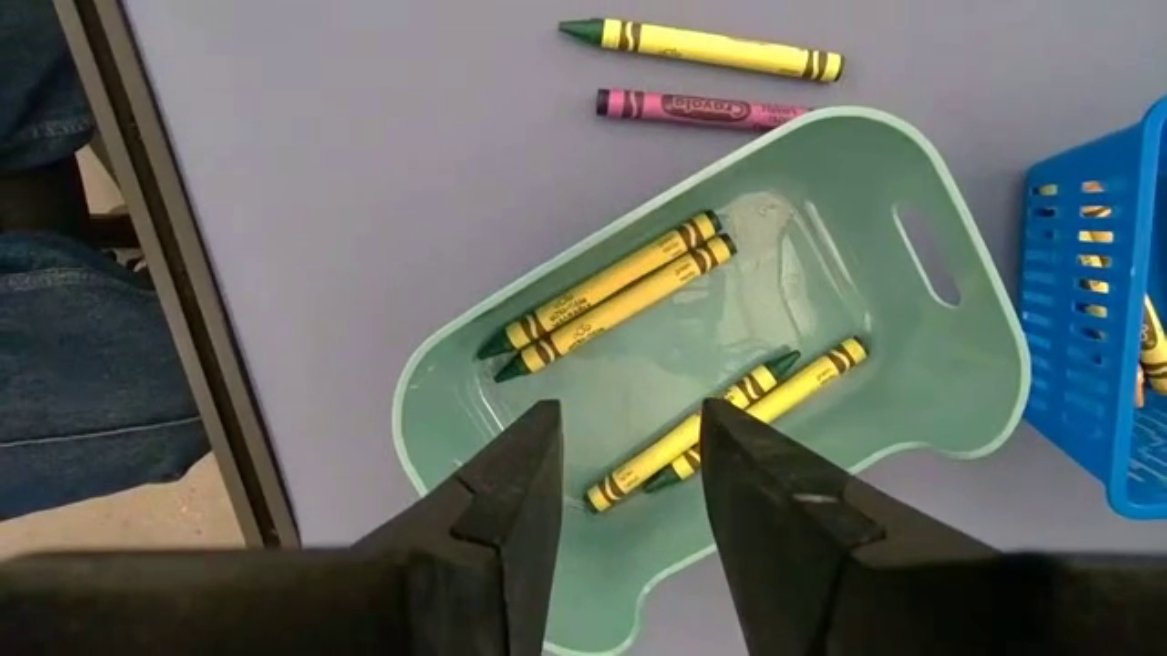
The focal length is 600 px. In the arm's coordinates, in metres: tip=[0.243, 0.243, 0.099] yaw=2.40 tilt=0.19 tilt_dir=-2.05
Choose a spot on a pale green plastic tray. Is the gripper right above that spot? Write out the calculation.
Pale green plastic tray: at (949, 365)
Going straight down, the gripper lands at: (627, 327)
Error right in the image ~ 0.094 m
Error up in the image ~ -0.005 m
Image right, in the arm's axes = (cos(yaw), sin(yaw)) = (cos(2.40), sin(2.40)) = (-0.737, 0.675)
Image up, in the arm's axes = (-sin(yaw), cos(yaw)) = (-0.675, -0.737)
Move = error right * image right + error up * image up = 0.094 * (-0.737, 0.675) + (-0.005) * (-0.675, -0.737) = (-0.066, 0.067) m
Goal = tip + move = (0.243, 0.243) + (-0.066, 0.067) = (0.177, 0.310) m
Distance to move = sqrt((-0.066)**2 + 0.067**2) = 0.094 m
Lined up (within 0.02 m)? 0.094 >= 0.02, so no
